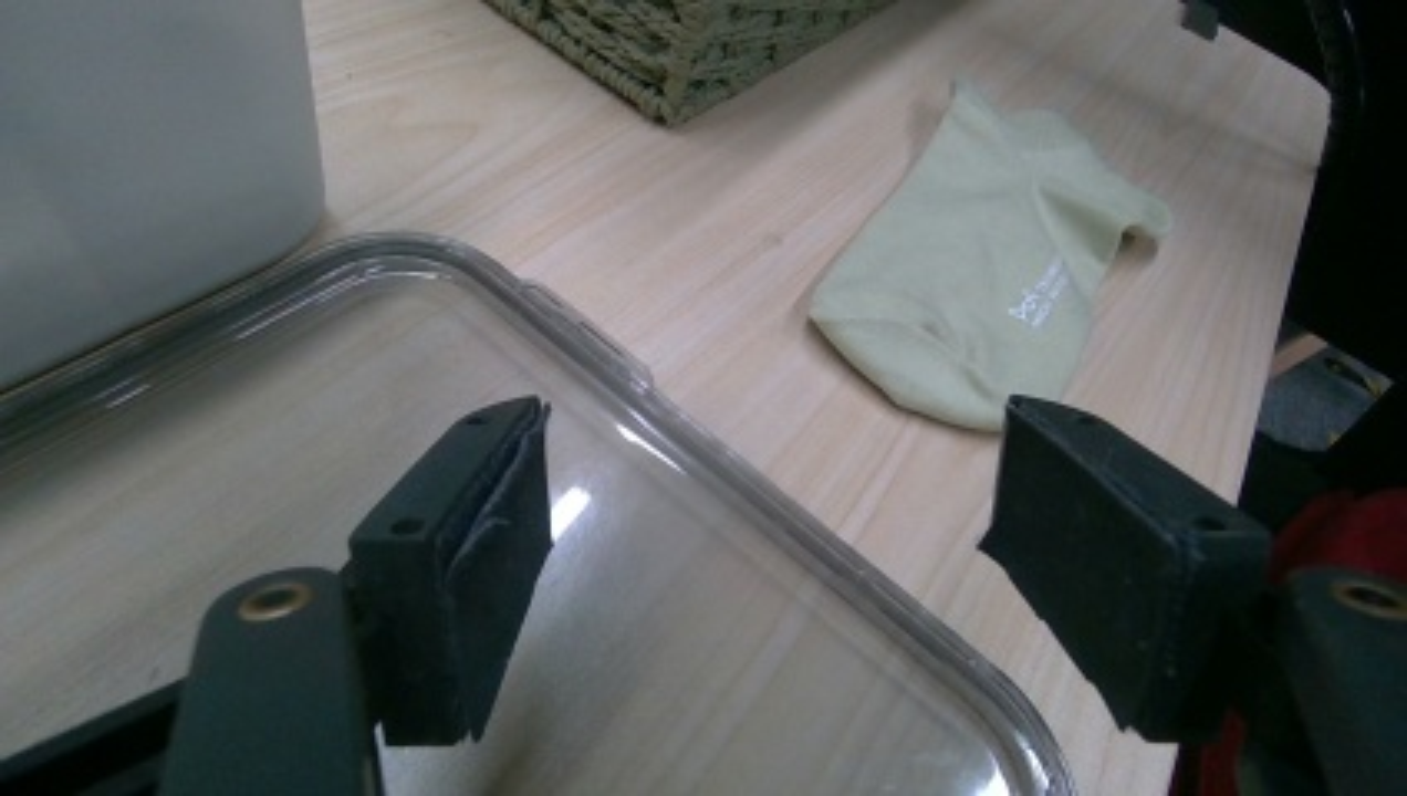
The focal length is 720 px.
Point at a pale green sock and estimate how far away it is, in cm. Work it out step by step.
Pixel: (954, 293)
Opposite edges: (890, 199), (1087, 334)
Size in pixels = sqrt((1087 - 890)^2 + (334 - 199)^2) = 239 px
Actual size: about 7.6 cm
Depth = focal length * actual size / size in pixels = 720 * 7.6 / 239 = 22.9 cm
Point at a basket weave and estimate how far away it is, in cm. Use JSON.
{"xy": [675, 54], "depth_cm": 21.1}
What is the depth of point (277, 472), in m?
0.14
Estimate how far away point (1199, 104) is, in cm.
35.1
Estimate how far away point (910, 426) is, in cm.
18.8
